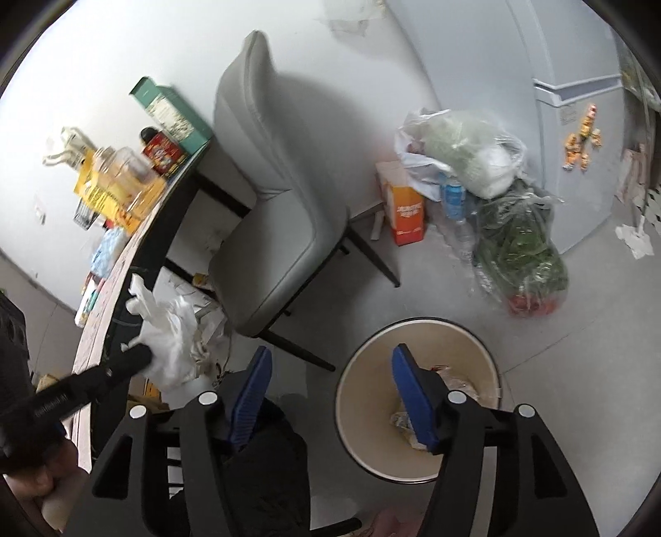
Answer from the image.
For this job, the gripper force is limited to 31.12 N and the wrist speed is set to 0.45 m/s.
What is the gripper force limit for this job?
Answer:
The gripper force limit is 31.12 N.
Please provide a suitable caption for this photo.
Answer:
A gripper is held above an open bin in a room with a chair, a cluttered table and plastic bags on the floor.
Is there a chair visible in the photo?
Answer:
Yes, a chair is visible in the photo.
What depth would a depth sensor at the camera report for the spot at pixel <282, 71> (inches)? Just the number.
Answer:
23.0
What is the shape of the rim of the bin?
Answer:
The rim of the bin is round.
